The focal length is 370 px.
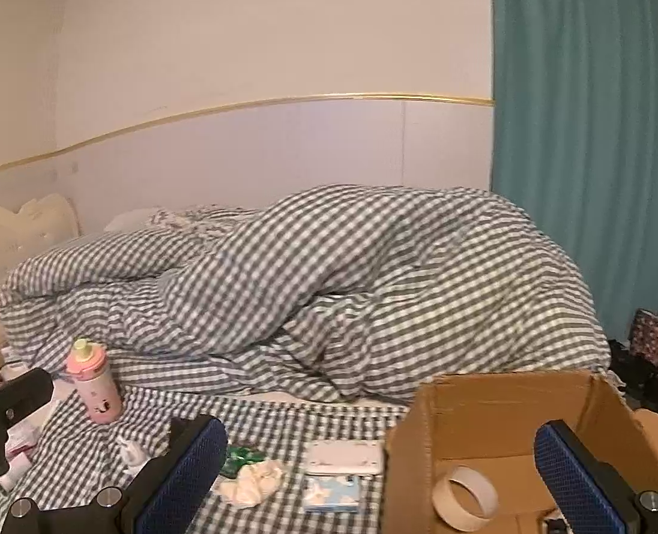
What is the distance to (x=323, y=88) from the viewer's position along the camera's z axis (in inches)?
50.44

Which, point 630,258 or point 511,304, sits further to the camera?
point 630,258

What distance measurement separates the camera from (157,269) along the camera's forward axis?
76.1cm

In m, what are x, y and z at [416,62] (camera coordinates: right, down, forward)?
(0.291, -0.761, 1.190)

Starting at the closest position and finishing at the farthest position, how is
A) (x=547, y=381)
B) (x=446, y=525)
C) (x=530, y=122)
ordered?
(x=446, y=525), (x=547, y=381), (x=530, y=122)

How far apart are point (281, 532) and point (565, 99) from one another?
63.96 inches

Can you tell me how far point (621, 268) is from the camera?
1372 millimetres

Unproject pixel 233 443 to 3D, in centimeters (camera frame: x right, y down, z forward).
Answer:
(-16.0, 27.2, 52.9)

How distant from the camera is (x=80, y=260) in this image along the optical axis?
26.58 inches

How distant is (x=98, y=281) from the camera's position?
702 mm

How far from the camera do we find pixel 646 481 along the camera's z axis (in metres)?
0.219

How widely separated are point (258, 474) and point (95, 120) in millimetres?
1772

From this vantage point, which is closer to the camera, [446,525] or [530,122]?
[446,525]

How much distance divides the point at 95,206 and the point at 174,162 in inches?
21.44

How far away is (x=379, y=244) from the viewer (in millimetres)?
584

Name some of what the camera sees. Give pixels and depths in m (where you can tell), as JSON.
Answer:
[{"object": "tape roll", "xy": [466, 498]}, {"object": "open cardboard box", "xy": [503, 407], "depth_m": 0.406}, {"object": "white flat box", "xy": [343, 456], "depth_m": 0.468}, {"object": "crumpled cloth", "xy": [254, 478], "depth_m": 0.428}, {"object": "teal curtain", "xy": [654, 150], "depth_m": 1.130}, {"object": "pink bottle", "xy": [93, 389], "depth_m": 0.557}]

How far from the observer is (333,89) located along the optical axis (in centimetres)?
127.7

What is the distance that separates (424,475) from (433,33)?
1387 millimetres
